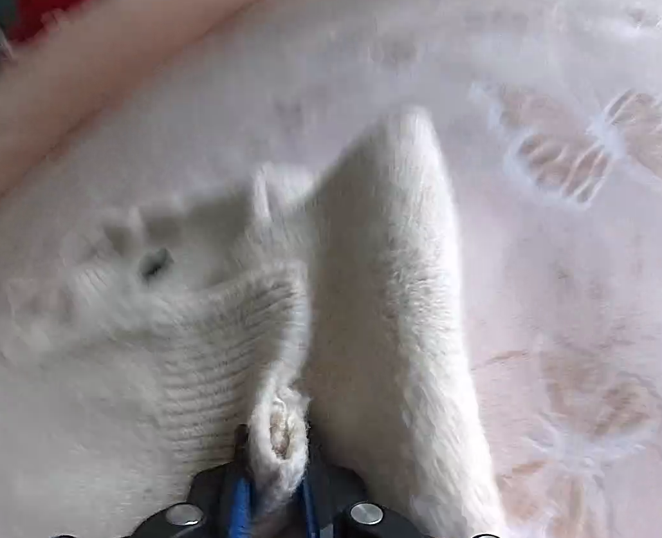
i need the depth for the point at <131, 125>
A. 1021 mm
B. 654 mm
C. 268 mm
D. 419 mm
D.
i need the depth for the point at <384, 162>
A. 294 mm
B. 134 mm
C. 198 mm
B.
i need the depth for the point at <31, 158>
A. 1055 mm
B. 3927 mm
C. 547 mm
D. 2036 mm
C.
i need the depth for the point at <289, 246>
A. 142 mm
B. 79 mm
A.
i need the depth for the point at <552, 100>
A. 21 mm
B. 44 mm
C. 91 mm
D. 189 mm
D.
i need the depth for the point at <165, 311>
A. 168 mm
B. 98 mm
A.
